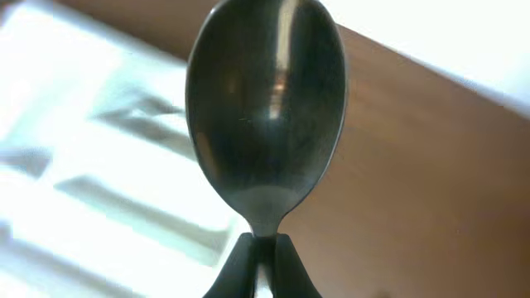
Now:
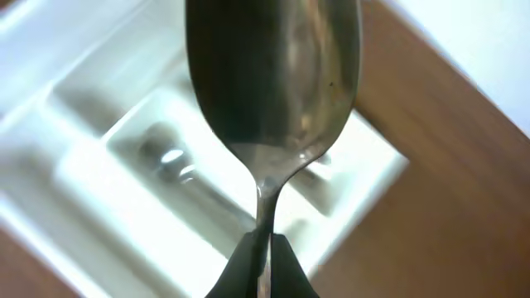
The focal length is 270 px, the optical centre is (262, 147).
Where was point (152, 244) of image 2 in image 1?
[110, 262]
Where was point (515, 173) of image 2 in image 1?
[424, 96]
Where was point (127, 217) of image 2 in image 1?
[82, 245]
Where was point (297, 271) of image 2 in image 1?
on the gripper
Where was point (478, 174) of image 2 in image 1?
[391, 108]
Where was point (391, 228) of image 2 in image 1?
[324, 181]
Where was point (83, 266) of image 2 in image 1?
out of view
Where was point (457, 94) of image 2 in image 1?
[351, 45]
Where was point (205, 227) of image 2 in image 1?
[153, 232]
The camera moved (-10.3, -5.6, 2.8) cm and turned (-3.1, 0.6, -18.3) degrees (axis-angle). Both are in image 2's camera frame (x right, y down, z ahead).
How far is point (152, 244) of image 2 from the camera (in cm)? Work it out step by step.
Match in image 1: (110, 262)
Lens distortion: small
Without the rotation = (110, 262) rotated by (3.1, -0.6, 18.3) degrees = (83, 193)
Shift in x = 83 - 152 = -69 px
Pixels from centre = 83 - 262 = -179 px
Depth = (focal length · move right - pixels from centre · move ahead) / shift = (270 · (-10.3) - (-179) · 2.8) / (-69) = (-2781 - (-501.2)) / (-69) = -2279.8 / (-69) = 33.0 cm
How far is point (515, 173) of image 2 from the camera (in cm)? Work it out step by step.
Match in image 1: (424, 96)
Lens distortion: small
Without the rotation = (424, 96) rotated by (3.1, -0.6, 18.3) degrees = (431, 135)
Shift in x = 431 - 515 = -84 px
Pixels from centre = 431 - 262 = 169 px
Depth = (focal length · move right - pixels from centre · move ahead) / shift = (270 · (-10.3) - 169 · 2.8) / (-84) = (-2781 - 473.2) / (-84) = -3254.2 / (-84) = 38.7 cm
